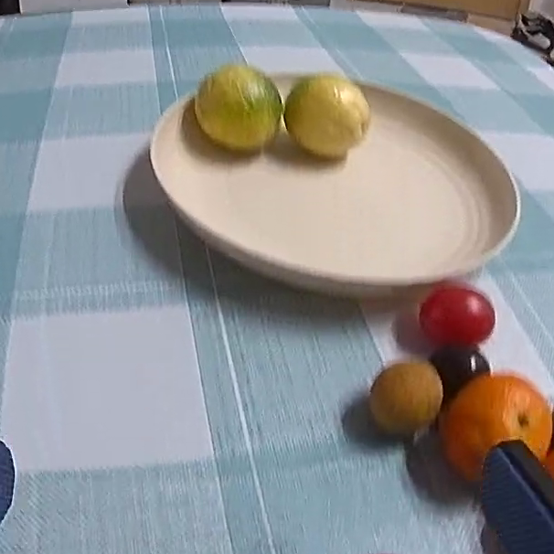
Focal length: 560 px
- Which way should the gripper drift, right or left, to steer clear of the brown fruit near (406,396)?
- left
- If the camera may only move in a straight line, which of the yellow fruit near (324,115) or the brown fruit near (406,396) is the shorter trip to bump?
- the brown fruit
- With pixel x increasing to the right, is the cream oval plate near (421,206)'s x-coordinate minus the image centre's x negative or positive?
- positive
